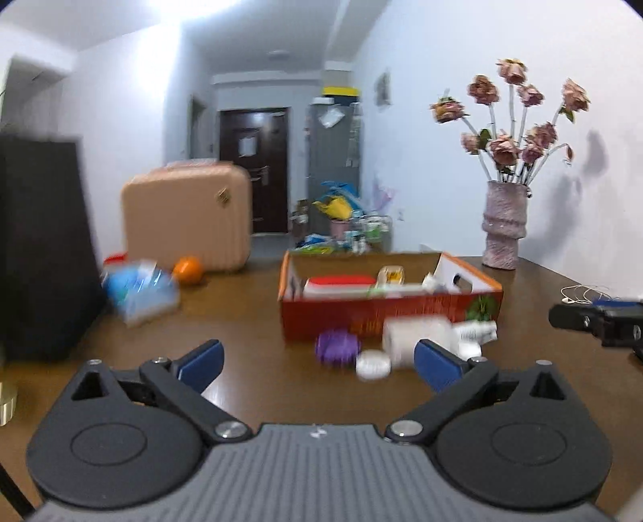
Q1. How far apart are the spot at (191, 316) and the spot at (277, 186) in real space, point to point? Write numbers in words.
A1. four hundred forty-seven centimetres

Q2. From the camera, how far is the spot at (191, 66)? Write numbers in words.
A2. two hundred seventy centimetres

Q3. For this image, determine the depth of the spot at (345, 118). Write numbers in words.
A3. two hundred ninety centimetres

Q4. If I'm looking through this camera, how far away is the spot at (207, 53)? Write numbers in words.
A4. two hundred ninety-three centimetres

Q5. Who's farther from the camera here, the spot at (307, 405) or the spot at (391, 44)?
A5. the spot at (391, 44)

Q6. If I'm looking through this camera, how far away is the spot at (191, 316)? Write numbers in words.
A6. forty-five centimetres

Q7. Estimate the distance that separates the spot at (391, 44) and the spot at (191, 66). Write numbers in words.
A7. two hundred thirty-four centimetres

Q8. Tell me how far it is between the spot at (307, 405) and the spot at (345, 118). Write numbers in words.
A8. three hundred sixteen centimetres

